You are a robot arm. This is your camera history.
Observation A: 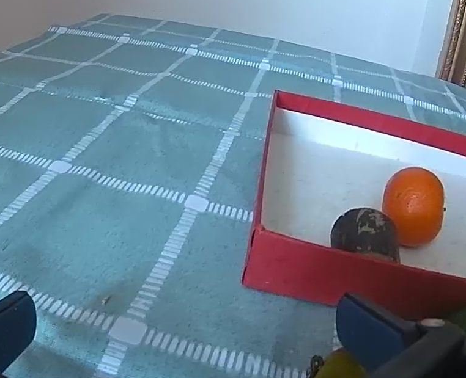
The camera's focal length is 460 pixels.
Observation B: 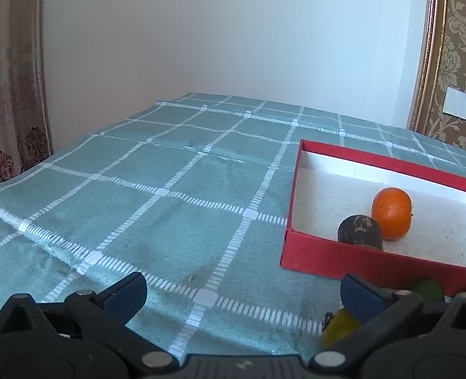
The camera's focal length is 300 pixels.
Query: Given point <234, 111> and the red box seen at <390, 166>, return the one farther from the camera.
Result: point <234, 111>
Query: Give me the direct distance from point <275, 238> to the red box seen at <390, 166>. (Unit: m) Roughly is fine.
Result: 0.19 m
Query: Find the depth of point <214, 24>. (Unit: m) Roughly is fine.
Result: 0.76 m
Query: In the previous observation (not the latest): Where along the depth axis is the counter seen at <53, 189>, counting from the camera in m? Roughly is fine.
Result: 0.25 m
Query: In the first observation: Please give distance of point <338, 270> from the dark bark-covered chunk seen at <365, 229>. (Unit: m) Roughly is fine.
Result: 0.03 m
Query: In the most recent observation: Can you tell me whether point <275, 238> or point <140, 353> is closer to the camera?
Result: point <140, 353>
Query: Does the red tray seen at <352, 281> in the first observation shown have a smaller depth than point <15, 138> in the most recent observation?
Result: yes
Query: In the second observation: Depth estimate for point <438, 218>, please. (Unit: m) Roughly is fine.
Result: 0.27 m
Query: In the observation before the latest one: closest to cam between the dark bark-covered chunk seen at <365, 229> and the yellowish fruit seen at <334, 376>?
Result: the yellowish fruit
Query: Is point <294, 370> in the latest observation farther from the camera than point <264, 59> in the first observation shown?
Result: no
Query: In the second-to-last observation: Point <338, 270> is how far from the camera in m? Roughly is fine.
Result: 0.19 m
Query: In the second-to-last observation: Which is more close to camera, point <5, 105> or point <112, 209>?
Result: point <112, 209>
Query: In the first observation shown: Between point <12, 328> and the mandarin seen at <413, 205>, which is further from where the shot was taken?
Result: the mandarin seen at <413, 205>
